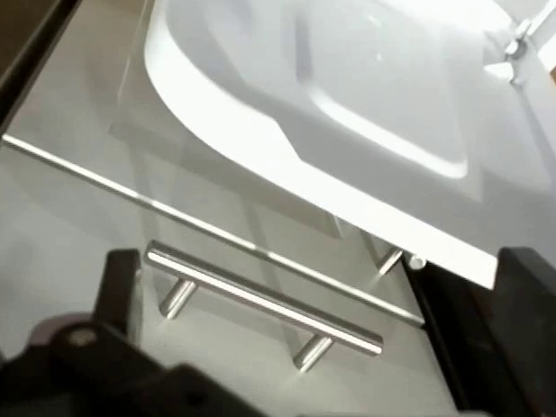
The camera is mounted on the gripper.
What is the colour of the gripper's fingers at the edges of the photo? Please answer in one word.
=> Black
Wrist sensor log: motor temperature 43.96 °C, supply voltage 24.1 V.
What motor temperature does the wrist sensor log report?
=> The reported motor temperature is 43.96 °C.
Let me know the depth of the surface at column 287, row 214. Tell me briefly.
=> I'd estimate 47.6 cm.
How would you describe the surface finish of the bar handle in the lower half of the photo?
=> Smooth and shiny
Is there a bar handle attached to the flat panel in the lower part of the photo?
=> Yes, there is.
